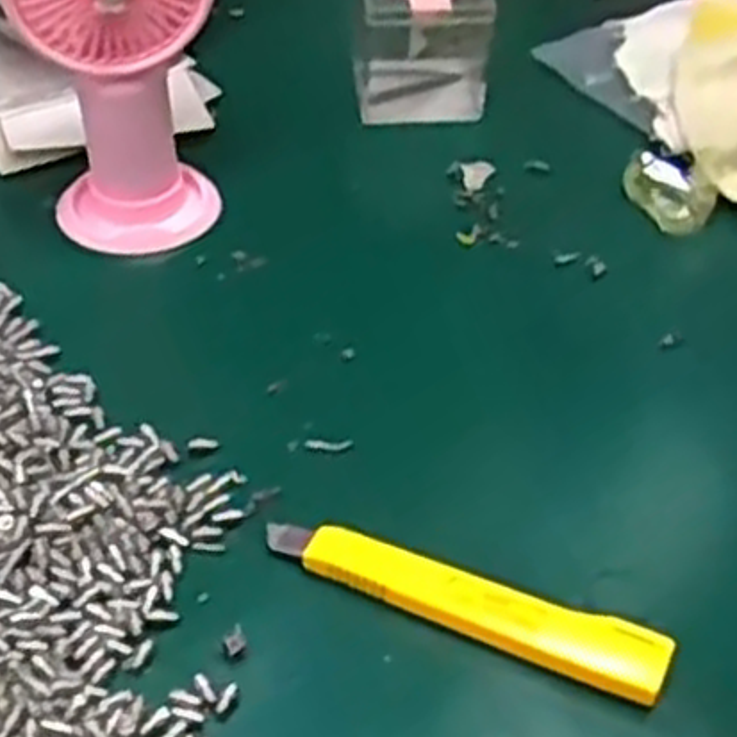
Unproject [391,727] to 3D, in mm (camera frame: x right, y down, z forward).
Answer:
(7, 105, 363)

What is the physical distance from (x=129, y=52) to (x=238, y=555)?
193mm

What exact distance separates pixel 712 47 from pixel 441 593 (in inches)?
12.20

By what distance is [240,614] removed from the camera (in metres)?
0.38

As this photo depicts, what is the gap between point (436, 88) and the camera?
0.58m

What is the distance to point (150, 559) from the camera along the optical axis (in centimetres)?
39.5

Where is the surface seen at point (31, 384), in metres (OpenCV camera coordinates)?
(-0.120, 0.006, 0.444)

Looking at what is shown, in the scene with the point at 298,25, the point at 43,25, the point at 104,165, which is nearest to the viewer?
the point at 43,25

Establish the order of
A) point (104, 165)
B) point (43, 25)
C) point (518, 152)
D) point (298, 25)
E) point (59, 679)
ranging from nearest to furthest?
point (59, 679) → point (43, 25) → point (104, 165) → point (518, 152) → point (298, 25)

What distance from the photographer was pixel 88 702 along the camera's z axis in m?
0.35

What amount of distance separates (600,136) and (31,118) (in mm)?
246

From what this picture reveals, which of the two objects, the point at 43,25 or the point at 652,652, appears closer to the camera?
the point at 652,652

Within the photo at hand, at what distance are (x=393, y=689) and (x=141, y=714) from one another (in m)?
0.07

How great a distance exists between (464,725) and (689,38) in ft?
1.18

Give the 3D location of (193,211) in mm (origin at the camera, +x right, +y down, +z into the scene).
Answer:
(-73, -65, 527)

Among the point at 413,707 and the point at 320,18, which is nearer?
the point at 413,707

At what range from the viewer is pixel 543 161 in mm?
561

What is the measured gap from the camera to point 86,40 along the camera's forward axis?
46.2 centimetres

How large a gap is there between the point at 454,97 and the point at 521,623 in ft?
0.93

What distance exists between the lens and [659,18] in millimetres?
614

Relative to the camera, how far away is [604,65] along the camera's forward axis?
595 mm

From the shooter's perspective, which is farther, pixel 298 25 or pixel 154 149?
pixel 298 25

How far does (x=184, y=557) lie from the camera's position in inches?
15.65
